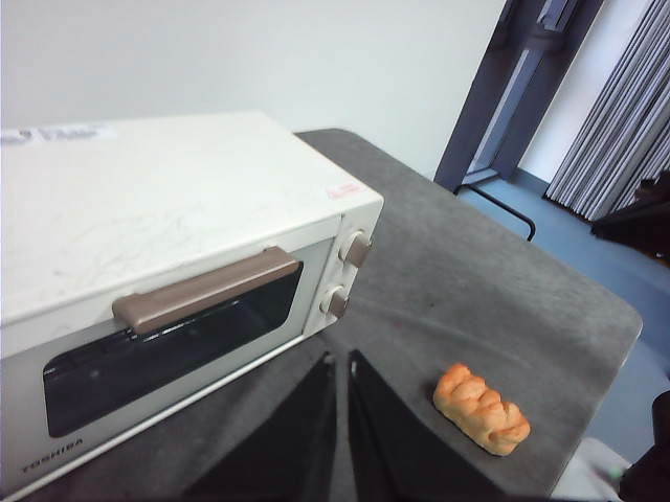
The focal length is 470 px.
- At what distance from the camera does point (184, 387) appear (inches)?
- 16.7in.
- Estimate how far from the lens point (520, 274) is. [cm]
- 86.7cm.
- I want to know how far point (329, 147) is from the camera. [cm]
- 109.0cm.
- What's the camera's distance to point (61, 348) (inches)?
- 11.3in.
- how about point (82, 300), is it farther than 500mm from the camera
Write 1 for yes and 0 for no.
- 0
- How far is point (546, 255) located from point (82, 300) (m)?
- 0.881m.
